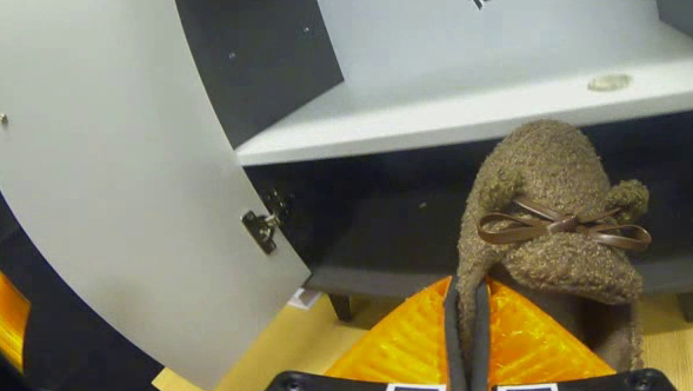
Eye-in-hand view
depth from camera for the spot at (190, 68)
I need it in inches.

around 15.3 in

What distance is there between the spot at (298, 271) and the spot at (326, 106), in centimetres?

around 25.9 cm

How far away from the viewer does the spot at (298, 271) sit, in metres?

around 0.520 m

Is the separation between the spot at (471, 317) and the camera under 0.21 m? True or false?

true

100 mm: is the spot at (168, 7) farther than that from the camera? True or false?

true

